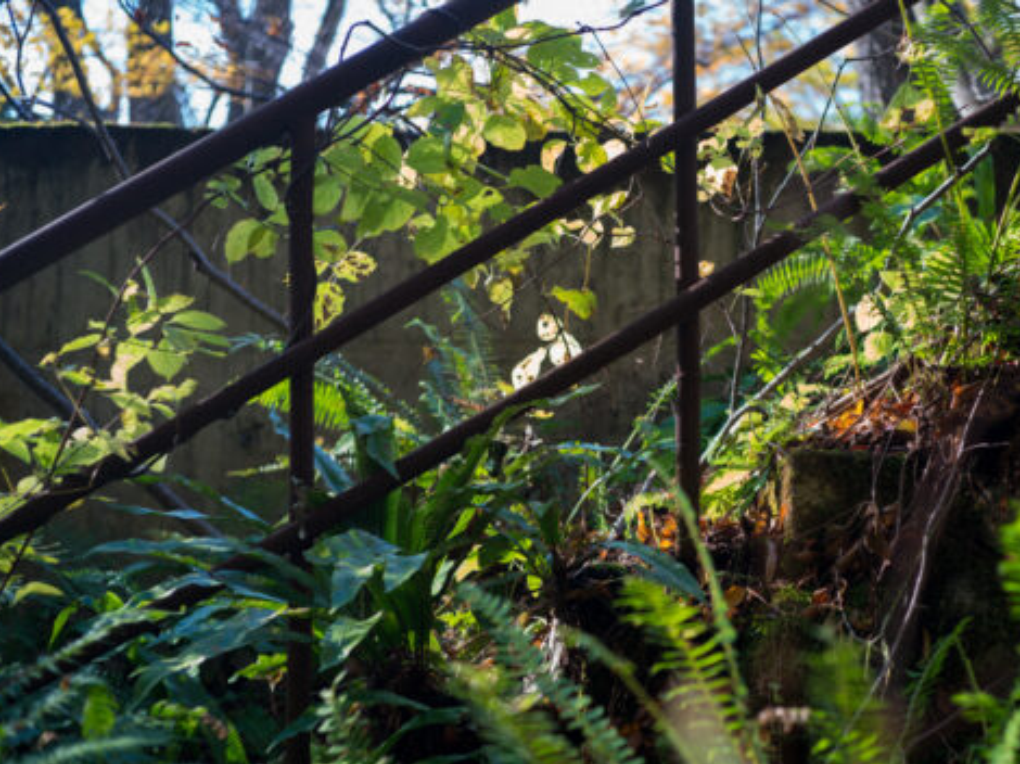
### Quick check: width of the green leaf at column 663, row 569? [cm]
4.2 centimetres

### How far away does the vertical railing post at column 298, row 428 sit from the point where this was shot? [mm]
1921 millimetres

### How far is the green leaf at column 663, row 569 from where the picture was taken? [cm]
187.2 centimetres

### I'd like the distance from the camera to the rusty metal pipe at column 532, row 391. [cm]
198.8 centimetres

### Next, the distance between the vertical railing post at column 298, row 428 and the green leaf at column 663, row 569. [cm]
53.7 centimetres

